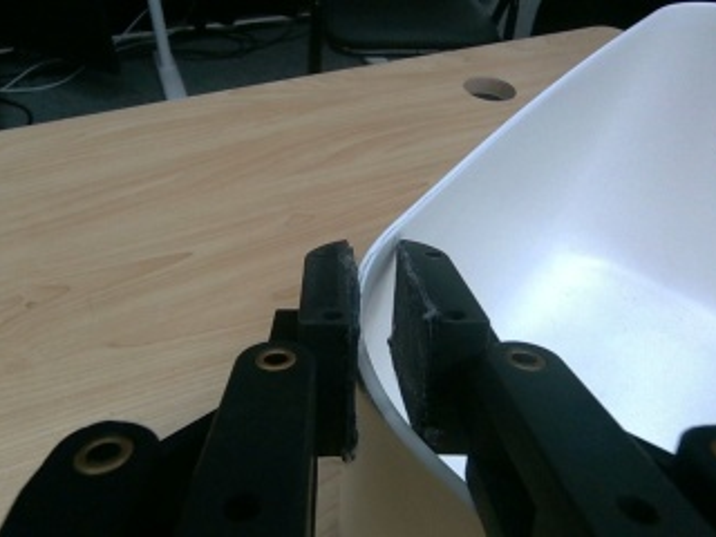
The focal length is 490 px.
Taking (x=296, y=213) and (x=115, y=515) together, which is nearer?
(x=115, y=515)

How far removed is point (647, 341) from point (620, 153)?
0.317 feet

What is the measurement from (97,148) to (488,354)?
1.258ft

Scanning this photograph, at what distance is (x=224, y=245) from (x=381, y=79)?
26.3 cm

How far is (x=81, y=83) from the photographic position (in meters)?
1.650

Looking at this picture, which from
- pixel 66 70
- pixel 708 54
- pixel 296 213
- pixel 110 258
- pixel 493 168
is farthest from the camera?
pixel 66 70

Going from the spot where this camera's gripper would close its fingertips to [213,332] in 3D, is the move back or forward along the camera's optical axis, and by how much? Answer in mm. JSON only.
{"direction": "forward", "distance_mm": 144}

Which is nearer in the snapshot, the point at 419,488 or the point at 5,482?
the point at 419,488

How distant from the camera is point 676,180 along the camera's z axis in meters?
0.256

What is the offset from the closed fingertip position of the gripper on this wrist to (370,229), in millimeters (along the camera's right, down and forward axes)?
(5, -34, 210)

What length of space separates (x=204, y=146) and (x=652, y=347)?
32.7cm

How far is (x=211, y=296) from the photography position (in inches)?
10.83

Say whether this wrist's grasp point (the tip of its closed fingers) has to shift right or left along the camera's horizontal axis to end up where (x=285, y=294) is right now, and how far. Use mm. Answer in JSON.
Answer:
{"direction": "left", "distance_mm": 45}

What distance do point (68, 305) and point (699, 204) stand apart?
340 millimetres

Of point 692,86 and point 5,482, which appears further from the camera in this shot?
point 692,86

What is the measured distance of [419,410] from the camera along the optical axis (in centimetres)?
8.3

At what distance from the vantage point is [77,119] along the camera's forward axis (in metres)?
0.392

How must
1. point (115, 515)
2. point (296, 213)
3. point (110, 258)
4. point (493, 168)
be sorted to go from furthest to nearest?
point (296, 213)
point (110, 258)
point (493, 168)
point (115, 515)

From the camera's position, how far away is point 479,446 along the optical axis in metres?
0.071

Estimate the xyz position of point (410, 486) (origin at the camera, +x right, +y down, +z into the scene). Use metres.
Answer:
(0.009, 0.037, 0.084)

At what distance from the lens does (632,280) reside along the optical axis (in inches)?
10.88

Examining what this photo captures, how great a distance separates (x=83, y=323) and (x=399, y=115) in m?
0.303

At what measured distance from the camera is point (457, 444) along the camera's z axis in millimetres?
82

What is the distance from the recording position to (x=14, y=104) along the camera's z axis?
5.015 ft

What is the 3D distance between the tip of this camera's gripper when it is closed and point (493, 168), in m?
0.098

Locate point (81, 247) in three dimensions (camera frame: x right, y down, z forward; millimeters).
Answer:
(-174, -13, 294)

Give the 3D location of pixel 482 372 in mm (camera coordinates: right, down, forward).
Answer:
(18, 15, 73)
